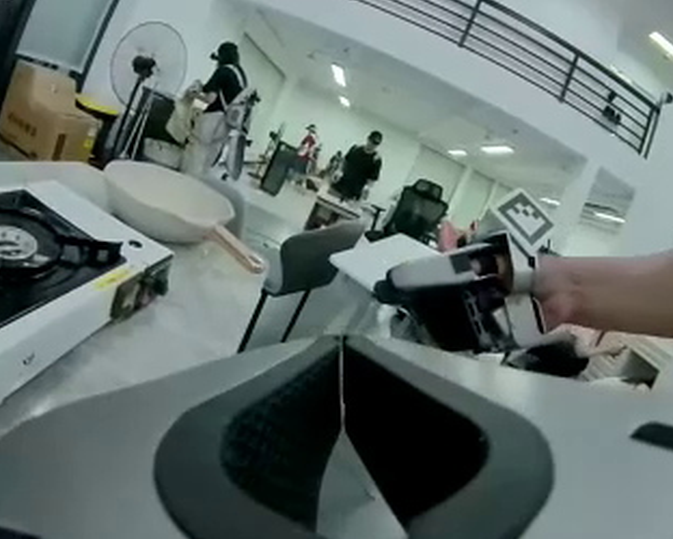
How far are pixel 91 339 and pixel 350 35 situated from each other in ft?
13.362

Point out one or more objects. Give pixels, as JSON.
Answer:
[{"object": "stove", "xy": [7, 264]}]

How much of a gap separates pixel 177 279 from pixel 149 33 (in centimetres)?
267.1

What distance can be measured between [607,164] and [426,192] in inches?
107.42

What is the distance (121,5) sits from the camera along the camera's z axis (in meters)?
2.152

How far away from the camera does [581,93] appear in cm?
319.8

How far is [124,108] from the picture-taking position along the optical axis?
8.417 feet

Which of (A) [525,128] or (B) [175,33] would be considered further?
(A) [525,128]

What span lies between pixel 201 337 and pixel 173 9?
12.874ft

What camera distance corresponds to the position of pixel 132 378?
1.134 feet

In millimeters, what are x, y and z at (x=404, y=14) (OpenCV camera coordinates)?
(845, -3033, 3093)

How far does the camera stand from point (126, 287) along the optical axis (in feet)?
1.210

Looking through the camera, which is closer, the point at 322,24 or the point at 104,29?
the point at 104,29

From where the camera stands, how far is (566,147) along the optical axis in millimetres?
3455

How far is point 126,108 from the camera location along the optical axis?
2.262 m

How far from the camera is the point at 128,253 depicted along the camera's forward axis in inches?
15.95

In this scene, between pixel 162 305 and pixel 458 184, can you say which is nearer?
pixel 162 305

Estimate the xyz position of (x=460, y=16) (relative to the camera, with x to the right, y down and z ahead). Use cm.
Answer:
(153.9, -297.1, 299.8)
